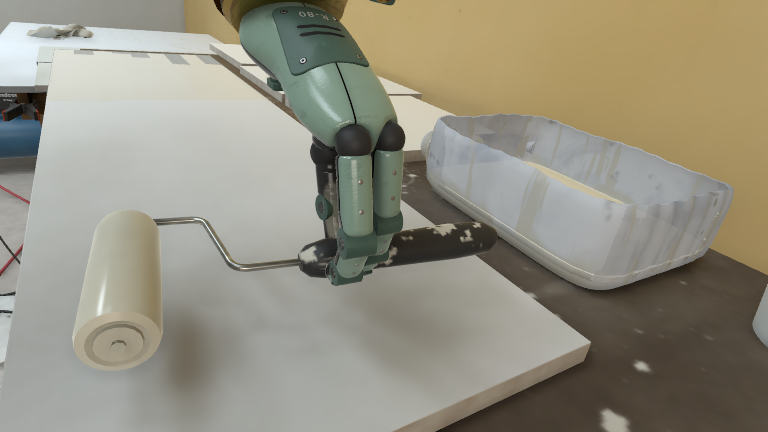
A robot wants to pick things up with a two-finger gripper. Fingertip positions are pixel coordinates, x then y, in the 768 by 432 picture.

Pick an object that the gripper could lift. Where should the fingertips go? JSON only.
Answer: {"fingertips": [[64, 319], [191, 301]]}

